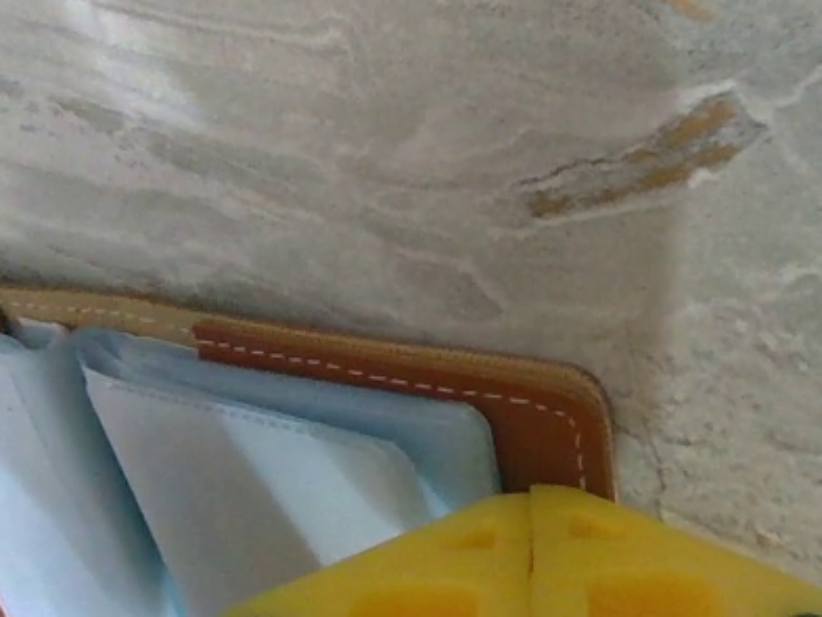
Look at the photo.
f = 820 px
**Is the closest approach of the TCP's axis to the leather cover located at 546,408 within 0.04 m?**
yes

